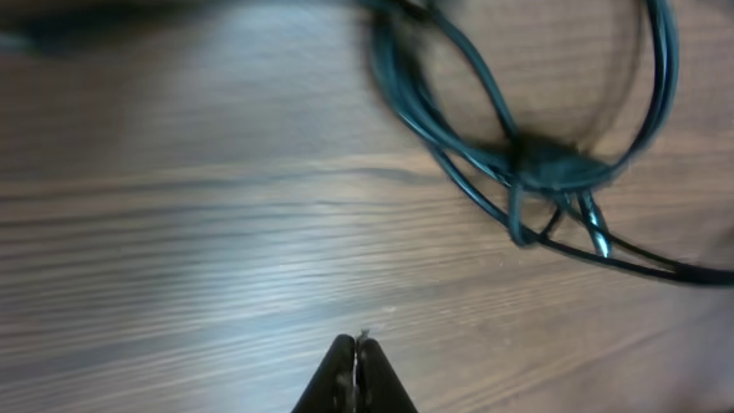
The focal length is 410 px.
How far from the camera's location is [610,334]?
29.3 centimetres

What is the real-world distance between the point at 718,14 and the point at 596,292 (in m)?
0.162

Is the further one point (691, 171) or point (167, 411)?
point (691, 171)

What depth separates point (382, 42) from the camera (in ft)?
0.453

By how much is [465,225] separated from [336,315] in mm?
74

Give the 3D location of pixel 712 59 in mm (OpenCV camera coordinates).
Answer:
(168, -72, 198)

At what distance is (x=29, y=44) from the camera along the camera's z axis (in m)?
0.105

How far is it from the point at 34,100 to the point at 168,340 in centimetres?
10.0

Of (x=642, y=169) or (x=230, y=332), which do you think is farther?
(x=642, y=169)

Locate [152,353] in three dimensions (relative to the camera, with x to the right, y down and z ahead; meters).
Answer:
(-0.088, 0.061, 0.163)

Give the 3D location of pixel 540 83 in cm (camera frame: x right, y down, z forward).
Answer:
(7.2, -5.1, 16.9)

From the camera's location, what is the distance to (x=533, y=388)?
11.45 inches

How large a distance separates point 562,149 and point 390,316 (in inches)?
4.54

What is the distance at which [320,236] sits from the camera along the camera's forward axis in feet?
0.544

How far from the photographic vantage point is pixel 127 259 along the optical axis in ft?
0.462

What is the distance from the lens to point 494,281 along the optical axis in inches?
8.60

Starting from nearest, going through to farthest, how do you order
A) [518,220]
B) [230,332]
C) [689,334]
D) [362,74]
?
[362,74] < [230,332] < [518,220] < [689,334]

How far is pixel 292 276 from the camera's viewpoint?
0.170m

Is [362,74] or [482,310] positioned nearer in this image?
[362,74]

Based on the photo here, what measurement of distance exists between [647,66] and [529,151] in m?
0.068

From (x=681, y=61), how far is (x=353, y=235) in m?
0.175

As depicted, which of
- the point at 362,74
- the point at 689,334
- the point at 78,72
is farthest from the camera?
the point at 689,334

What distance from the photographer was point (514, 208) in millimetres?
194
